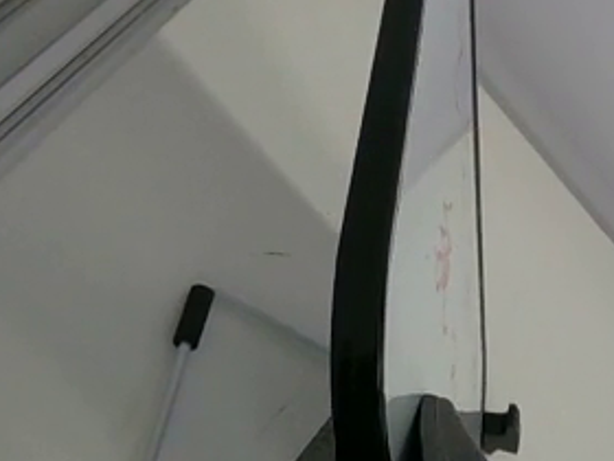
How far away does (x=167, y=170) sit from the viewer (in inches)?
15.23

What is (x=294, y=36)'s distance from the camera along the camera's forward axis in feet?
1.531

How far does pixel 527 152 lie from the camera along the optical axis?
1.818 feet

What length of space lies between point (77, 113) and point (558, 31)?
31.2 cm

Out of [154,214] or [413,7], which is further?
[154,214]

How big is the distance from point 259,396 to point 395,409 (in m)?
0.266

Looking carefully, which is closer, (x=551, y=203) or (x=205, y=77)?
(x=205, y=77)

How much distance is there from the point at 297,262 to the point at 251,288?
31mm

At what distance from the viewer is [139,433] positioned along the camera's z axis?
0.332 meters

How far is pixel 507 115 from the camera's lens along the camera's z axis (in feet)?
1.884

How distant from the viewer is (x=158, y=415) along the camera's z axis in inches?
13.34

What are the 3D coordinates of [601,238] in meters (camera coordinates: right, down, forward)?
(0.201, 0.005, 0.572)

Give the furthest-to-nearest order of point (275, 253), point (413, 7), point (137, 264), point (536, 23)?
point (536, 23) → point (275, 253) → point (137, 264) → point (413, 7)

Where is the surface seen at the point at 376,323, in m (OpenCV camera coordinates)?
(0.008, 0.011, 0.100)

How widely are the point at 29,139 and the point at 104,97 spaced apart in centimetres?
3.9

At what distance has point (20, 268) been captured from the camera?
33.3 cm

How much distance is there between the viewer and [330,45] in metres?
0.481

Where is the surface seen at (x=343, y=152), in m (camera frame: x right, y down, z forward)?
(0.020, -0.040, 0.456)

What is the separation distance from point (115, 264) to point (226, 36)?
141mm

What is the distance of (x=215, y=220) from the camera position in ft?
1.282

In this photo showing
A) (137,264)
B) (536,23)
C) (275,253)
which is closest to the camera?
(137,264)

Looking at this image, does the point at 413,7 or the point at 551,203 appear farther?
the point at 551,203

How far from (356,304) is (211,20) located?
1.169ft
